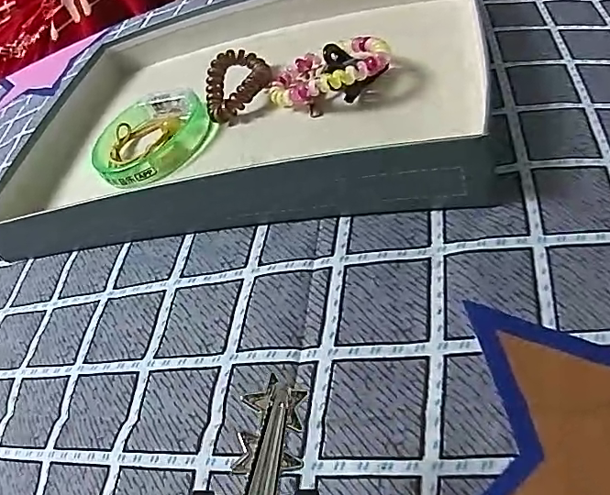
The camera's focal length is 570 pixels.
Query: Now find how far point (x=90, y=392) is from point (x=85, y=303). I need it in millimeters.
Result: 56 mm
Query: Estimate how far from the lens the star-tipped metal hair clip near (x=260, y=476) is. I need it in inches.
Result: 4.8 in
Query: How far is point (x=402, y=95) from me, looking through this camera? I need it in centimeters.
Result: 28.7 cm
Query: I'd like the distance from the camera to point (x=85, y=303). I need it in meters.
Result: 0.267 m
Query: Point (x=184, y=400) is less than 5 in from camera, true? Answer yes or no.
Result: no
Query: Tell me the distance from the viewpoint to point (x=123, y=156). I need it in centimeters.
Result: 33.1 cm
